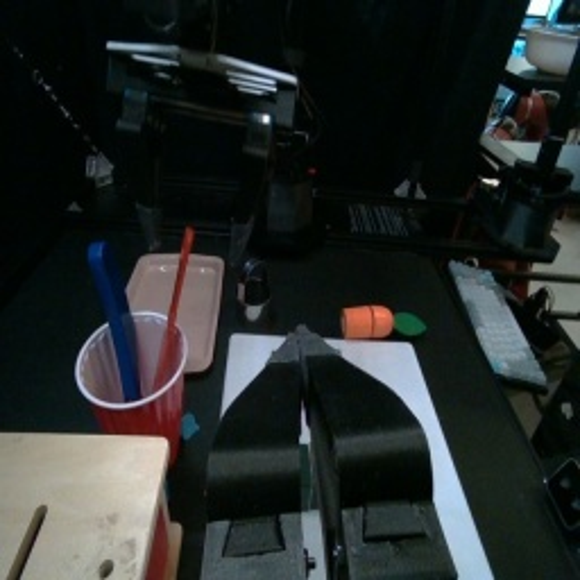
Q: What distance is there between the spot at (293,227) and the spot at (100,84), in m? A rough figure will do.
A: It comes to 0.55m.
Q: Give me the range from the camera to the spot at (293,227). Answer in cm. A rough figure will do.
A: About 72cm.
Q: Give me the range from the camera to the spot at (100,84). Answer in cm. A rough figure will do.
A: The spot at (100,84) sits about 83cm away.
